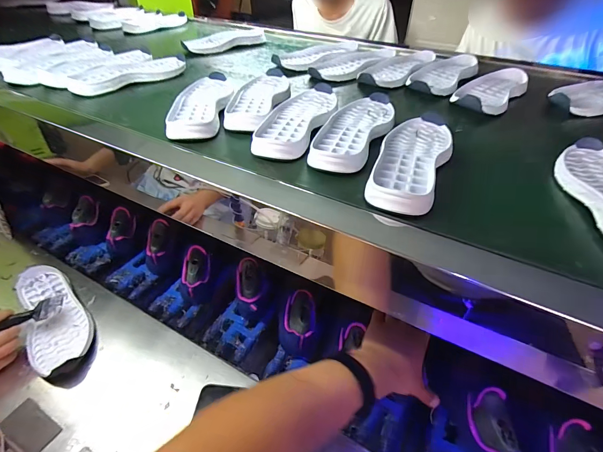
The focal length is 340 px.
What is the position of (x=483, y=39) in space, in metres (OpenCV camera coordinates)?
(0.676, -0.692, 1.247)

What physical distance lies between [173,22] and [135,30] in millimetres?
148

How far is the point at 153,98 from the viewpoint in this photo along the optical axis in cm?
61.2

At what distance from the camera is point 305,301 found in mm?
613

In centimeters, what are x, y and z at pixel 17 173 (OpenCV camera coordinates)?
(-70.6, -13.0, 83.5)

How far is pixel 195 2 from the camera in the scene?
6.518ft

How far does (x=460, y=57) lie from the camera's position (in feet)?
2.386

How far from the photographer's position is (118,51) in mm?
781

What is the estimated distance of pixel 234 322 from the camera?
26.70 inches

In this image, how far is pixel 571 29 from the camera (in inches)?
40.49

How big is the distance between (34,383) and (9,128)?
706mm

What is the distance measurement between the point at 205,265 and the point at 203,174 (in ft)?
1.692

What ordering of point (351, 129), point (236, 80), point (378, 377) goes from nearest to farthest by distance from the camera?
point (378, 377) < point (351, 129) < point (236, 80)

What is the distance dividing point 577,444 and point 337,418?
1.155 ft

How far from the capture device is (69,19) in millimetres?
1146

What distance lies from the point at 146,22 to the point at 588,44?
1.349m

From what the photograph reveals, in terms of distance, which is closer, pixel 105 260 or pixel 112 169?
pixel 105 260

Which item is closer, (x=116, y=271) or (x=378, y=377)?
(x=378, y=377)

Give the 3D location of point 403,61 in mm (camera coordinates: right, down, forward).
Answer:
(219, -352, 720)

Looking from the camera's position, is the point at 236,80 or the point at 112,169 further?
the point at 112,169

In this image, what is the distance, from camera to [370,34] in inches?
58.17

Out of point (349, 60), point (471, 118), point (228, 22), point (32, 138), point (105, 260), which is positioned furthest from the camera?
point (228, 22)

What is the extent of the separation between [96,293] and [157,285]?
0.123 metres
